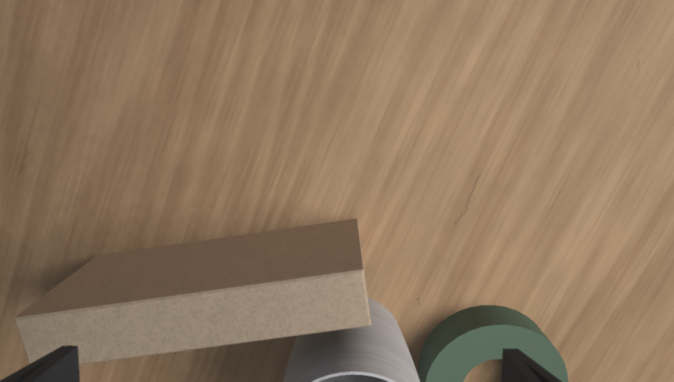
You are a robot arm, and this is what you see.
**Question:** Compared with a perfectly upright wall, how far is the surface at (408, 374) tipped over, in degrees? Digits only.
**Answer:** 1

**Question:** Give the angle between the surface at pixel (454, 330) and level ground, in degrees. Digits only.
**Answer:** 90

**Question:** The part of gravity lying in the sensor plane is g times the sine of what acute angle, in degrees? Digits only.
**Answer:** 14

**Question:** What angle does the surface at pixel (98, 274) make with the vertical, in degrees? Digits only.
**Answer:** 0

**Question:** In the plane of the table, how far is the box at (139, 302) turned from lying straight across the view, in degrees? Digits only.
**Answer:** 9

